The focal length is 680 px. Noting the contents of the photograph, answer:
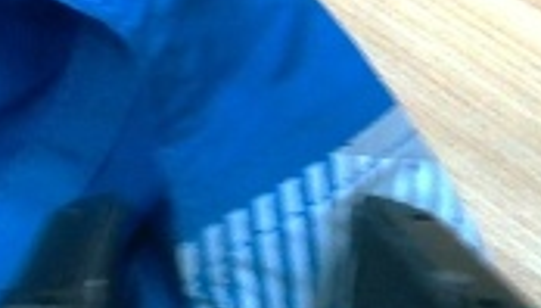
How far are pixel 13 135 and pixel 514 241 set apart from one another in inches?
3.38

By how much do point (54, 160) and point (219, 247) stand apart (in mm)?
29

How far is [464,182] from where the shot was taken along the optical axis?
0.13 meters

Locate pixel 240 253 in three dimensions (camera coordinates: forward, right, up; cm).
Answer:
(9.3, -0.4, -1.4)

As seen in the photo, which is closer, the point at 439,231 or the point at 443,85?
the point at 439,231

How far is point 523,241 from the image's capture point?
123mm

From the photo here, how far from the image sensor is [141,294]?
3.64 inches

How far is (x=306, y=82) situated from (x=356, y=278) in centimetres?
3.0

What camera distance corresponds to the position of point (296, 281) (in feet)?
0.30

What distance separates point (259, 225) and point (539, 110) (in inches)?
2.65

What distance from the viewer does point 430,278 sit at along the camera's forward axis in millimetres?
76

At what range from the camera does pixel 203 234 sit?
9.3cm

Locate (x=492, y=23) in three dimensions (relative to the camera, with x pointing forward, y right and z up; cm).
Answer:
(14.2, 4.2, 2.5)

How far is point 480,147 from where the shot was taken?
13.0 cm

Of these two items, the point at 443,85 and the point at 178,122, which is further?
the point at 443,85

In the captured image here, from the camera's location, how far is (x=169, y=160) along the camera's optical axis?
0.10 meters

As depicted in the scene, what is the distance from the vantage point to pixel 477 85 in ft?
0.45

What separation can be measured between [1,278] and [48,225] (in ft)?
0.04

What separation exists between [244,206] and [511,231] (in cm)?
5.4

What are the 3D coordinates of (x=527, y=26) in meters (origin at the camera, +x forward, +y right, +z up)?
(0.143, 0.049, 0.024)
